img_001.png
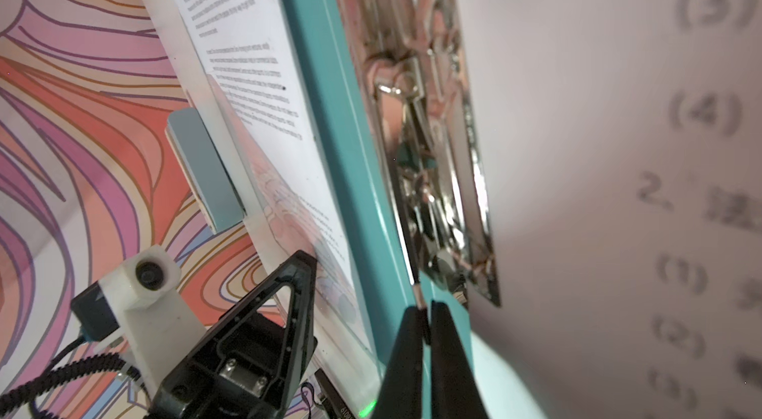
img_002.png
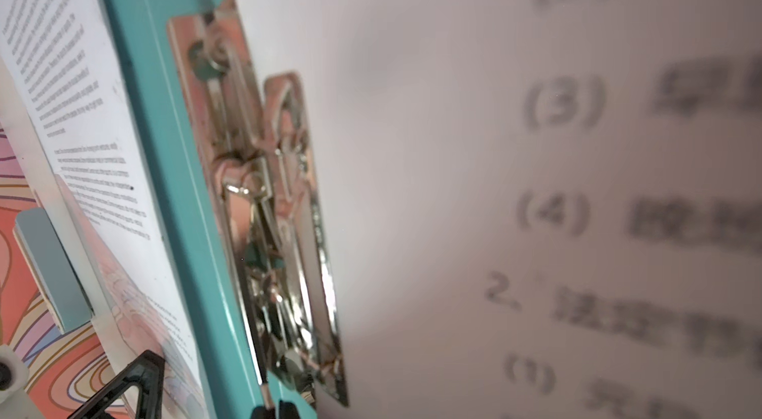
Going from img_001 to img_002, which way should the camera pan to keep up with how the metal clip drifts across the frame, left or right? left
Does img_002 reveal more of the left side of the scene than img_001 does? no
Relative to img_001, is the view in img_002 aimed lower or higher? higher
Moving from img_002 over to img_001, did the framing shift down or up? down
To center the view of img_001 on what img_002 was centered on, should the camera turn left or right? right
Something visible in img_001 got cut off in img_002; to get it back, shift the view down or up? down
